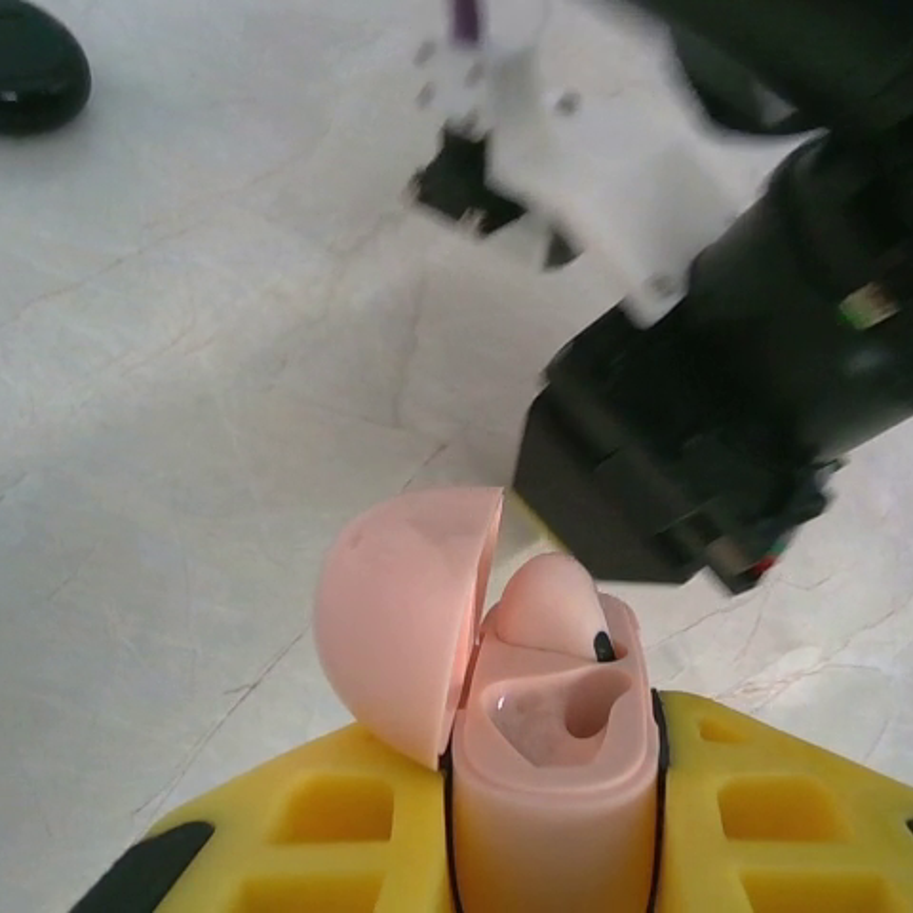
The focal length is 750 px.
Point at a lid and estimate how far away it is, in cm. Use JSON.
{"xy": [402, 613], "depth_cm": 6.8}
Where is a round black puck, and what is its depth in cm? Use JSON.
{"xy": [12, 67], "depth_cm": 22.3}
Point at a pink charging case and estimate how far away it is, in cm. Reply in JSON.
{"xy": [548, 828], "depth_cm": 6.2}
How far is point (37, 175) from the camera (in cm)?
23.1
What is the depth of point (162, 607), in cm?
19.6
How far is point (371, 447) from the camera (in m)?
0.242
